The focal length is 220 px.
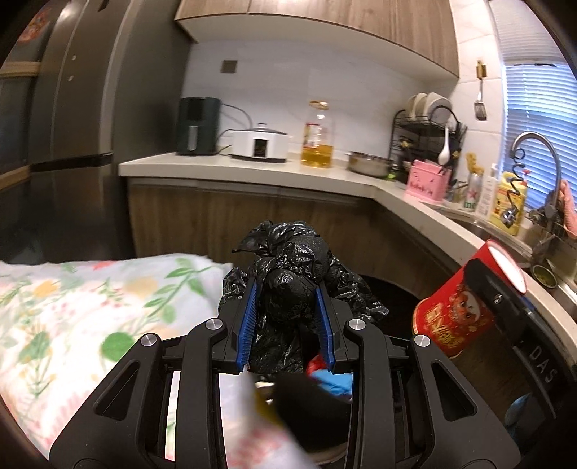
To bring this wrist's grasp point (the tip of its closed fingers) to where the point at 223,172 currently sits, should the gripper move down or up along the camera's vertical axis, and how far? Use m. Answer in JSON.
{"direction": "up", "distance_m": 0.227}

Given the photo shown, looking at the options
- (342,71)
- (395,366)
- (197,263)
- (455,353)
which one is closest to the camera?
(395,366)

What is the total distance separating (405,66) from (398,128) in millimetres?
422

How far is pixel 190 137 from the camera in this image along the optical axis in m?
0.888

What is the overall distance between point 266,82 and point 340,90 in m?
0.434

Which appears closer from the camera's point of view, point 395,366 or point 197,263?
point 395,366

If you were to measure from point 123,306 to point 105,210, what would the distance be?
560mm

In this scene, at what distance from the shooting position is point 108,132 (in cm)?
53.3

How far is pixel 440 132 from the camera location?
2.776 ft

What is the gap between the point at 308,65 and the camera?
40.14 inches

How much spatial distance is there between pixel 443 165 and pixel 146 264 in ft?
3.878

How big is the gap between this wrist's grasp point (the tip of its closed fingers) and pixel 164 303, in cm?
28.5

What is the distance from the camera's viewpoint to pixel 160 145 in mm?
939

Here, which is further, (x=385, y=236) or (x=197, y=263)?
(x=385, y=236)

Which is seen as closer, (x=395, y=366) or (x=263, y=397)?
(x=395, y=366)

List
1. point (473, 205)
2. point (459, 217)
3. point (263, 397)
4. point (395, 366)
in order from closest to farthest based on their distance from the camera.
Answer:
point (395, 366) < point (263, 397) < point (459, 217) < point (473, 205)

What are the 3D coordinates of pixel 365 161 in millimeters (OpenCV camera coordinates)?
(401, -348, 1032)

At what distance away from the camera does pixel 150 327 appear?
25.7cm

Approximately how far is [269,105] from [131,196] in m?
0.869

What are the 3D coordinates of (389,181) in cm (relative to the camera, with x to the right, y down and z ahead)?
(52.8, -24.6, 101.9)

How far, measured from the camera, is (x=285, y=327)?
0.118m

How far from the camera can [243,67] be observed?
1.007m

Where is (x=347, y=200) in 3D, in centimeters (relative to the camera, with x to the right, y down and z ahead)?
(22.0, -10.6, 76.7)

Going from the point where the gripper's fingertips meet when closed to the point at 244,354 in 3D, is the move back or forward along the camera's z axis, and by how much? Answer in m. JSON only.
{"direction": "back", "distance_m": 0.057}

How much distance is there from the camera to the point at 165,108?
2.938ft

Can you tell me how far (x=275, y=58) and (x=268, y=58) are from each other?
0.038 meters

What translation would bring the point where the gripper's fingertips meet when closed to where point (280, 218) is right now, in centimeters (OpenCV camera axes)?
(-2.1, -7.4, 65.3)
